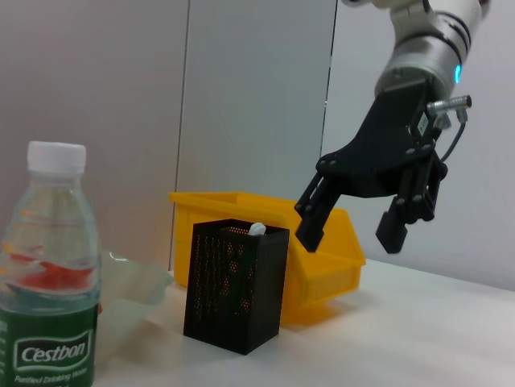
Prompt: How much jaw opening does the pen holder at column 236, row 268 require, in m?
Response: roughly 0.096 m

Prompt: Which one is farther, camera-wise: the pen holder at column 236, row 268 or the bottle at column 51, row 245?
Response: the pen holder

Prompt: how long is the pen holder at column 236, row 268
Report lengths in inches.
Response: roughly 5.3 in

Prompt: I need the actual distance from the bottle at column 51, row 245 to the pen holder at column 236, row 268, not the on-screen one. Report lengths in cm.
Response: roughly 19.8 cm

